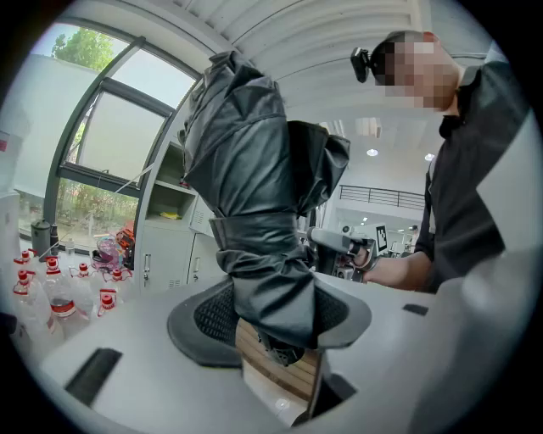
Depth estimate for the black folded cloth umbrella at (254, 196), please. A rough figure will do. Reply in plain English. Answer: The range from the camera to the black folded cloth umbrella at (254, 196) is 0.09 m.
